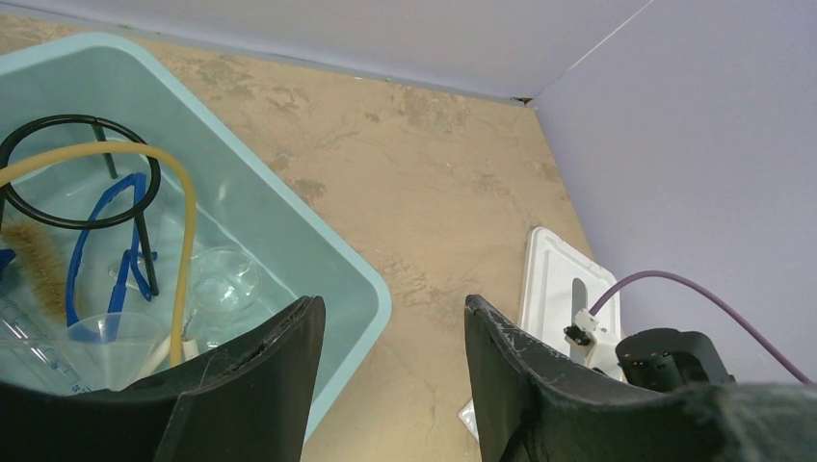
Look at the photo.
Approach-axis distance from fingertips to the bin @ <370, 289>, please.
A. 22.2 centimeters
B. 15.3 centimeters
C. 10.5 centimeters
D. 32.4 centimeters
C
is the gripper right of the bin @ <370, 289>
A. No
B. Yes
B
